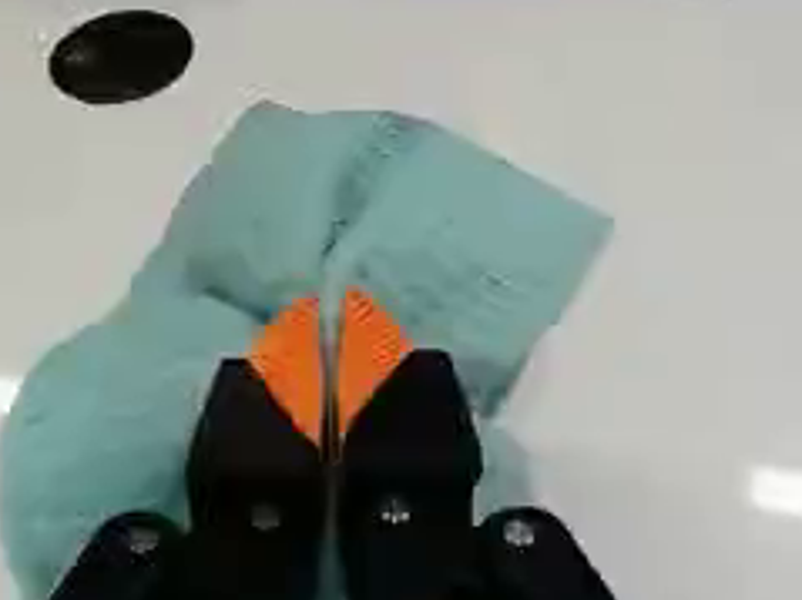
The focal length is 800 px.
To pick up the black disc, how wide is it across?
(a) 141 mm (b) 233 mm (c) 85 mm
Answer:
(c)
